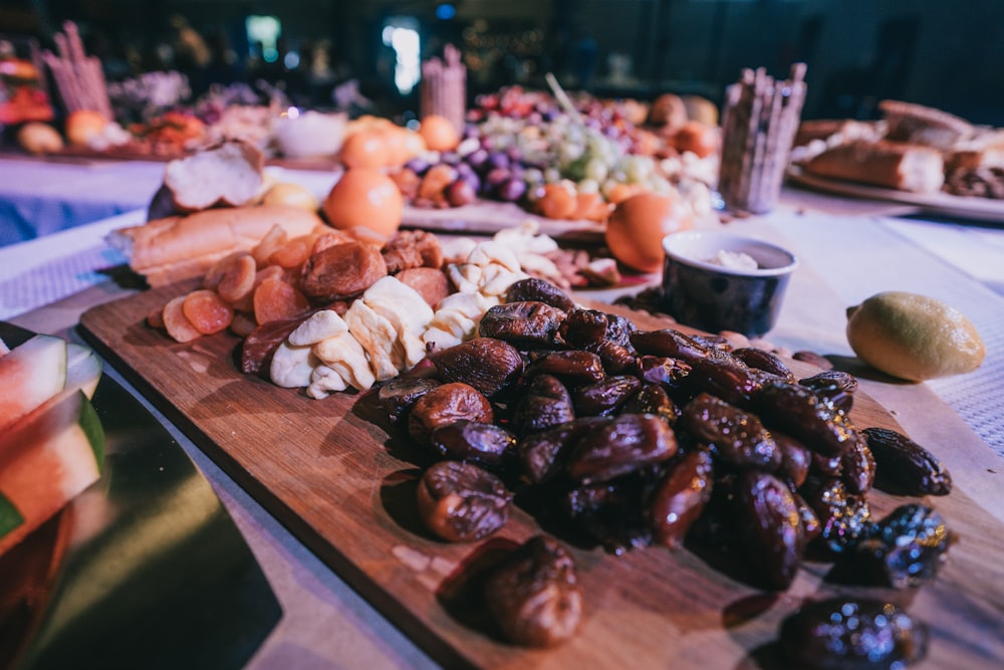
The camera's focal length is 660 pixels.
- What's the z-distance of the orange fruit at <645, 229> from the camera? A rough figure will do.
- About 49 cm from the camera.
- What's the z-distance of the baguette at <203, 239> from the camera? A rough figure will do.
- About 47 cm from the camera.
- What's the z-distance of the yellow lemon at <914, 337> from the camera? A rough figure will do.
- About 36 cm from the camera.
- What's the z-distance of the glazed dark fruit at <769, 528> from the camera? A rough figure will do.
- About 23 cm from the camera.
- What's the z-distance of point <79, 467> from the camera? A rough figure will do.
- About 25 cm from the camera.
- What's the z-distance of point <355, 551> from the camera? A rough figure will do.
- About 25 cm from the camera.
